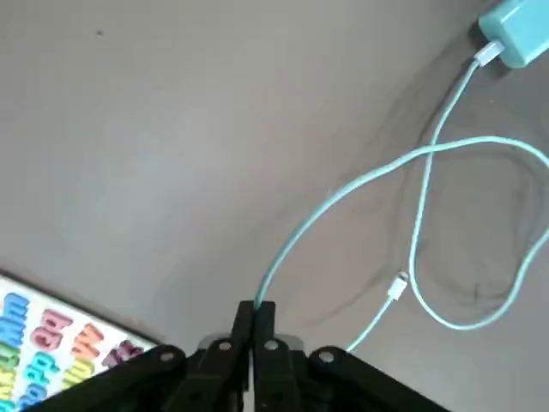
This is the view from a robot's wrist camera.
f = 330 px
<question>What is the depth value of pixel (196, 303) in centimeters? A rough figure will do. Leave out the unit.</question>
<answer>35</answer>
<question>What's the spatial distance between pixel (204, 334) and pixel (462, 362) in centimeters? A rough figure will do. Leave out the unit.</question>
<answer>28</answer>
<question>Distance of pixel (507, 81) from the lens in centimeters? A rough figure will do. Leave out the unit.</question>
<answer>24</answer>
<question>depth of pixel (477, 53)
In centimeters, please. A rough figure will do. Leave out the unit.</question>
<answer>23</answer>
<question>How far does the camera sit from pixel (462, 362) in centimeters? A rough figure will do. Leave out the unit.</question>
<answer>35</answer>
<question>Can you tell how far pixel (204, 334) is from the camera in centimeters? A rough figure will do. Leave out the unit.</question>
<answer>37</answer>
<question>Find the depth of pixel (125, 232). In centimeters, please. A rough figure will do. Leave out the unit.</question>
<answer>33</answer>
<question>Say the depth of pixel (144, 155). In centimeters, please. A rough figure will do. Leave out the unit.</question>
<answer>30</answer>
